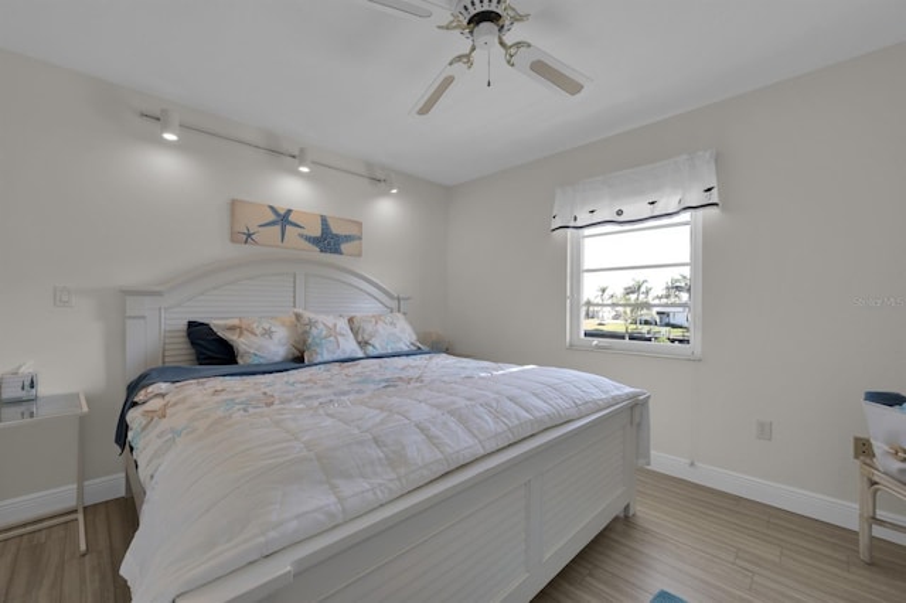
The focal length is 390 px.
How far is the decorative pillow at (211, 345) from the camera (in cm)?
239.6
